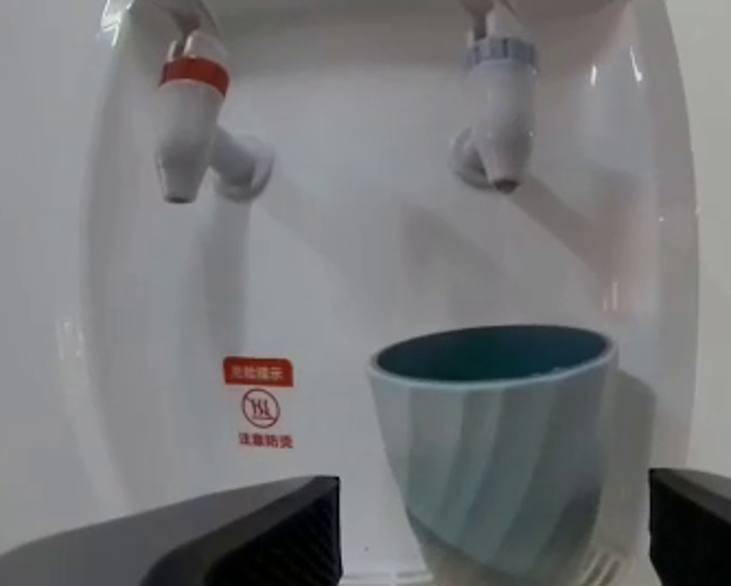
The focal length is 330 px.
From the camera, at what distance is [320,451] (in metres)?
0.156

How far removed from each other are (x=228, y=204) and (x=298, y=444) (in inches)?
4.60

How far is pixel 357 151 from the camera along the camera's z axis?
152 mm

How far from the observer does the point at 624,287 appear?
0.420 feet

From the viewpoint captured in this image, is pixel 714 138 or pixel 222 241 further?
pixel 714 138

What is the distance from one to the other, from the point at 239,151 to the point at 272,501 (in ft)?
0.449

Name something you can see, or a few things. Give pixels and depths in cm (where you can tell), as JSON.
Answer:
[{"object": "cup", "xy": [493, 451]}, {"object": "blue tap", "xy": [500, 125], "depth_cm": 9.1}]

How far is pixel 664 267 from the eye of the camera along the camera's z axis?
0.397 feet

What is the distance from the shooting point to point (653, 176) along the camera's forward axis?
0.107 m

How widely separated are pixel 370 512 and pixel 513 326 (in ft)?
0.386

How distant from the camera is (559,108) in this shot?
130mm

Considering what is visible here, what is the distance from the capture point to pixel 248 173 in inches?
6.26

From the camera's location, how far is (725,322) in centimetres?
18.8

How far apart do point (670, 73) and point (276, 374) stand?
0.238 metres

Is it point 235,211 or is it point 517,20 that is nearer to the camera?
point 517,20

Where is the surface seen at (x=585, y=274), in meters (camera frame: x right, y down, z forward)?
(0.102, -0.010, 0.132)

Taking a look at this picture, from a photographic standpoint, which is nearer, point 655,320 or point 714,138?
point 655,320

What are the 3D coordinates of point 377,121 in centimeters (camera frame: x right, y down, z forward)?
(0.2, -7.9, 14.9)
